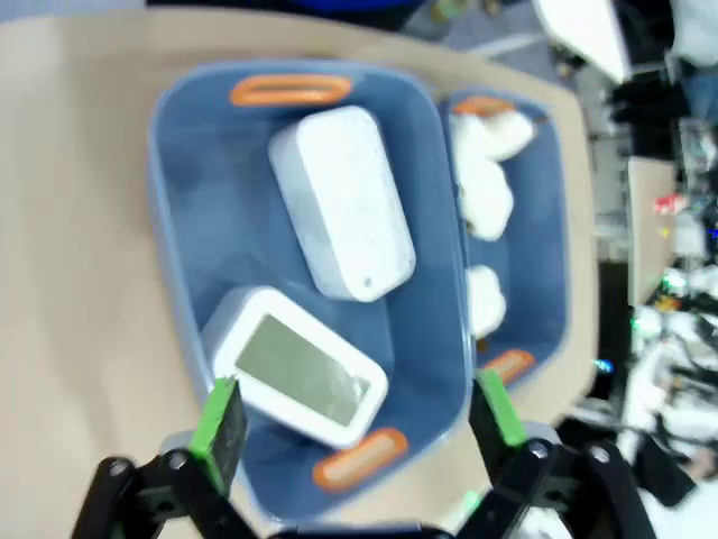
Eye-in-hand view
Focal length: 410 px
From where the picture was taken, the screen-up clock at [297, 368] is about 10.4 in away.
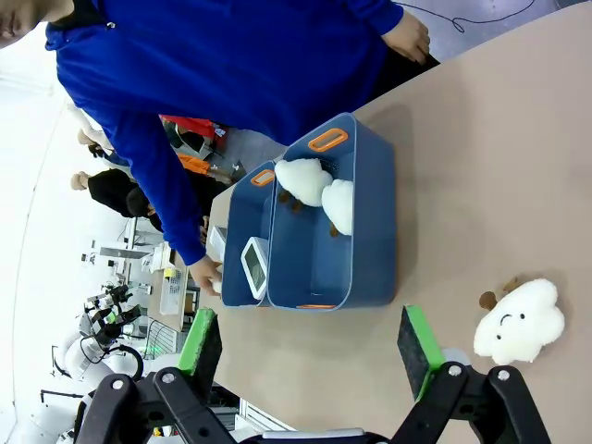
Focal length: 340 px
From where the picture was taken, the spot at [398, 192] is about 18.6 in away.
